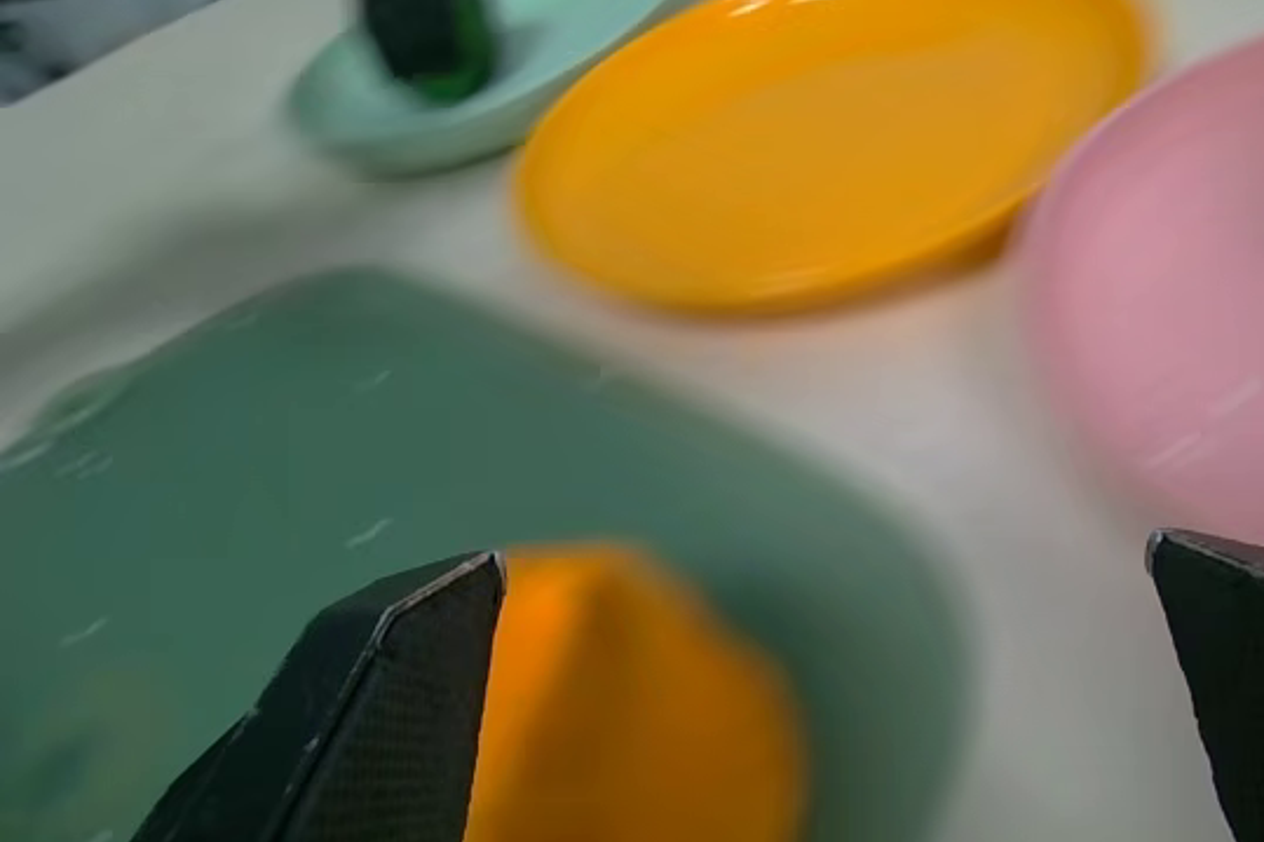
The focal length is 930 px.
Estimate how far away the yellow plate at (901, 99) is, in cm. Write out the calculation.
Real size ≈ 19.5 cm
Opposite edges: (537, 239), (1139, 8)
Apparent size = √((1139 - 537)² + (239 - 8)²) = 645 px
Depth = focal length · real size / apparent size = 930 · 19.5 / 645 = 28.1 cm
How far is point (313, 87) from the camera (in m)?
0.436
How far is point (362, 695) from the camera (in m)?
0.067
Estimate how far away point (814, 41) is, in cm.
33.9
